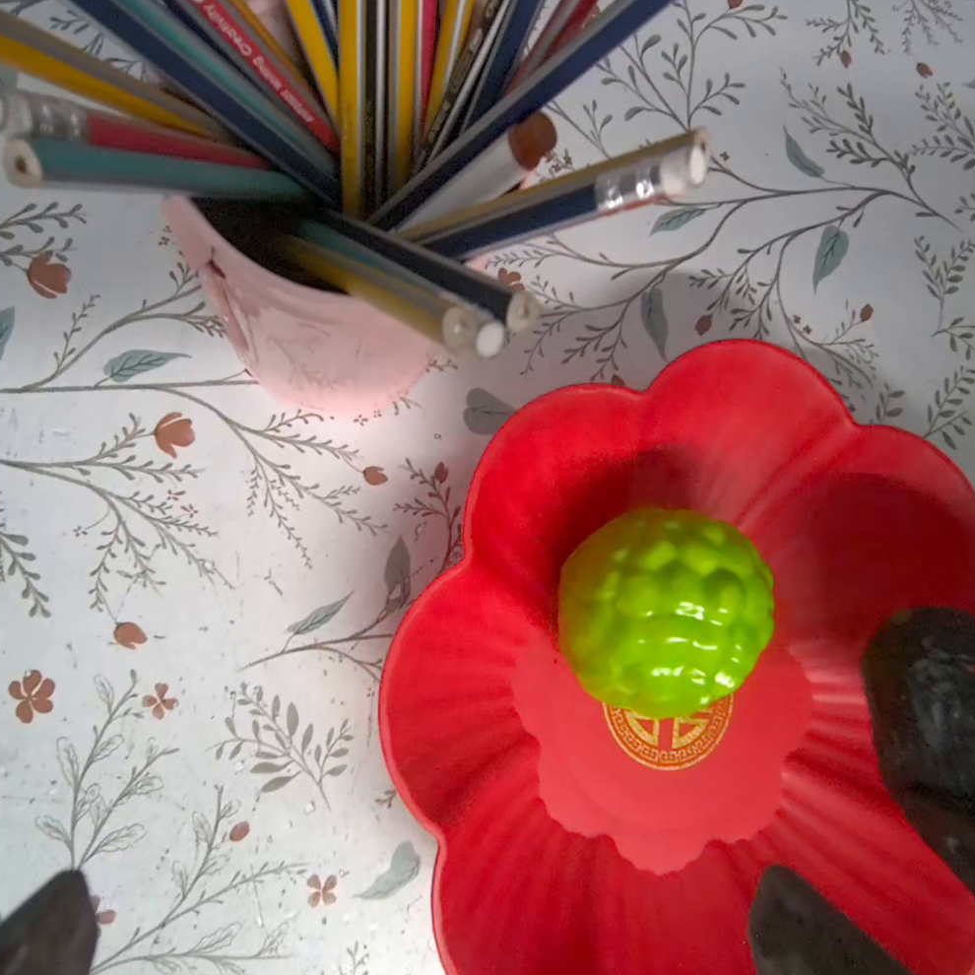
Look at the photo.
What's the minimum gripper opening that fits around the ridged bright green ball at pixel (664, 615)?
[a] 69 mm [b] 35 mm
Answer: [a]
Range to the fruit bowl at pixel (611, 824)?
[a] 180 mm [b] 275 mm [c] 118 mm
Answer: [b]
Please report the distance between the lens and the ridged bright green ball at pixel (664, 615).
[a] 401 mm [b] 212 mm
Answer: [b]
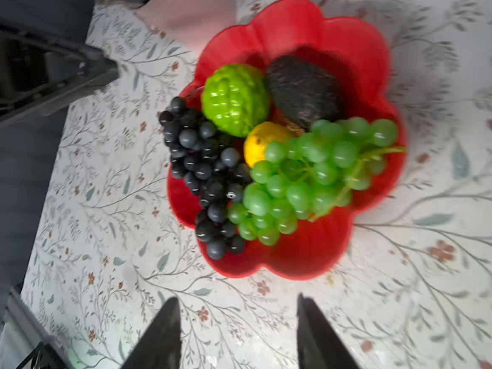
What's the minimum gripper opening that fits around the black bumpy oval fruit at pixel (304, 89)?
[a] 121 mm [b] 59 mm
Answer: [b]
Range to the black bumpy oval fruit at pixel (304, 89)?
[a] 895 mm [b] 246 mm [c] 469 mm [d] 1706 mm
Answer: [b]
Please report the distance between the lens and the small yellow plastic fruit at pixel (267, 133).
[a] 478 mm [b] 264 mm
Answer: [b]
